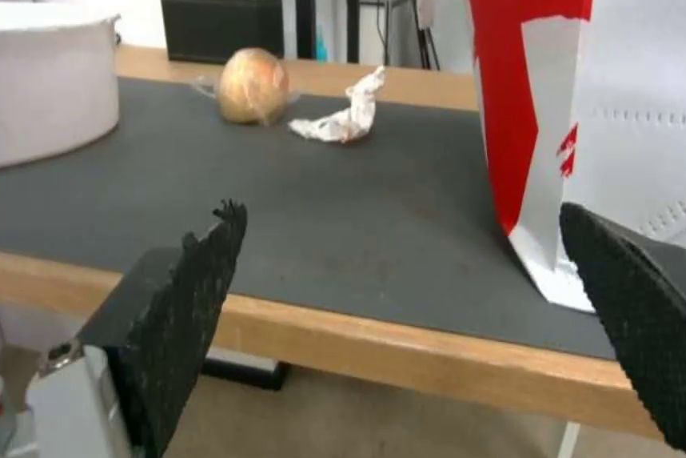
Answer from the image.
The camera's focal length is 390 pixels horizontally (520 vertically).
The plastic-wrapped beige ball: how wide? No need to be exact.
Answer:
85 mm
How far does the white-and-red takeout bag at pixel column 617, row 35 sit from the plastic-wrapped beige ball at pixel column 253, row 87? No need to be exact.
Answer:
386 mm
